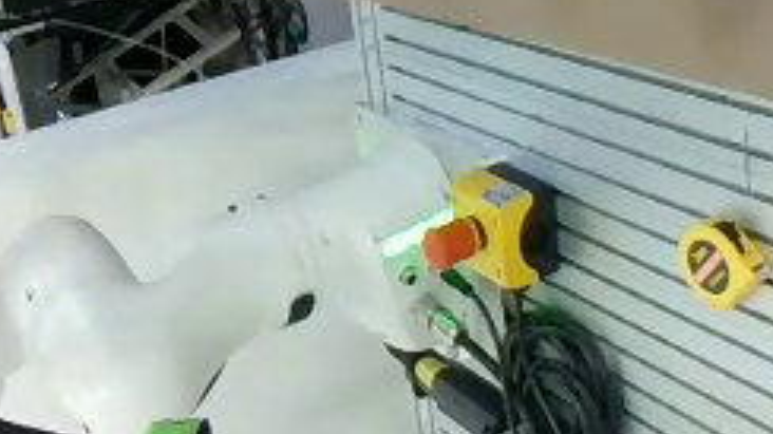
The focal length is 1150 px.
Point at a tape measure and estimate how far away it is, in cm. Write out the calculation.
Location: (720, 258)
Opposite edges: (689, 229), (749, 290)
Span in pixels = √((749 − 689)² + (290 − 229)²) = 86 px
True span ≈ 5.9 cm
Depth = focal length × true span / span in pixels = 1150 × 5.9 / 86 = 78.9 cm
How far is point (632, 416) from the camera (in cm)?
93.5
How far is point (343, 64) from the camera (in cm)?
226.8
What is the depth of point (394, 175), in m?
1.030
